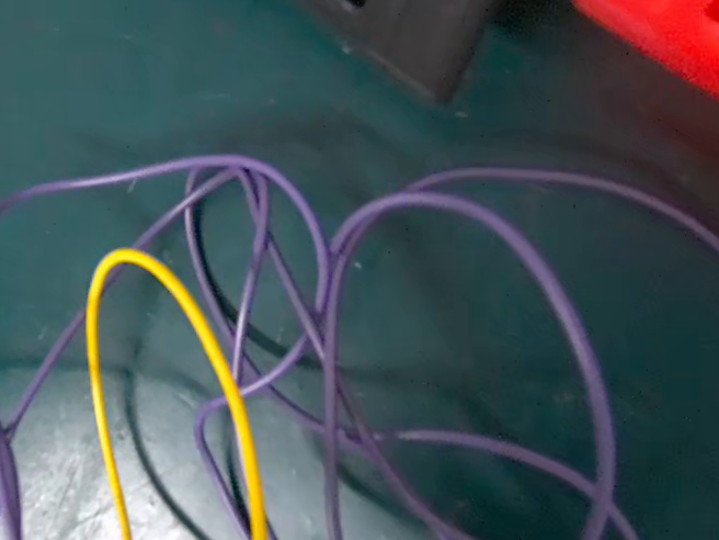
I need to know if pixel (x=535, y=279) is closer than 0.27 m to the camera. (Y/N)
Y
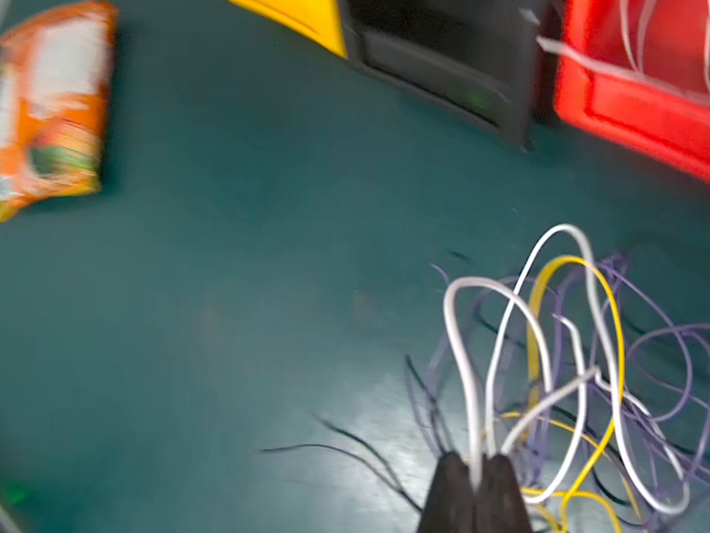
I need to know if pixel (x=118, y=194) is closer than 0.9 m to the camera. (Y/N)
Y
